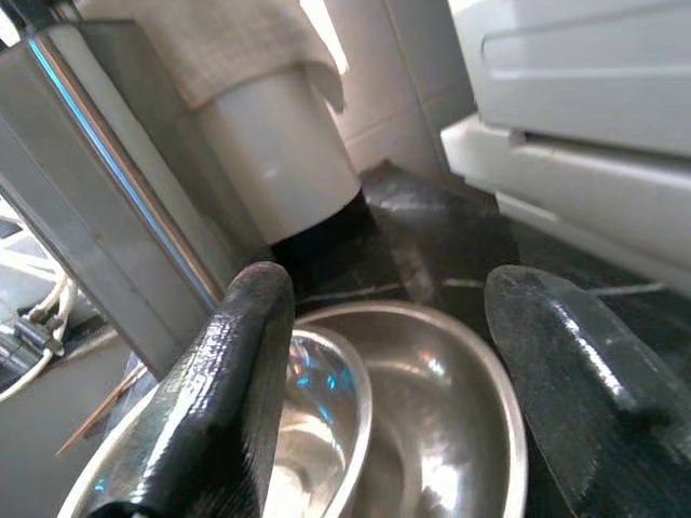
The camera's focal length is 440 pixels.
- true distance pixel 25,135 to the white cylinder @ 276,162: 189 millimeters
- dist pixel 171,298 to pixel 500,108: 302 millimeters
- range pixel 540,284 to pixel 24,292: 597 millimeters
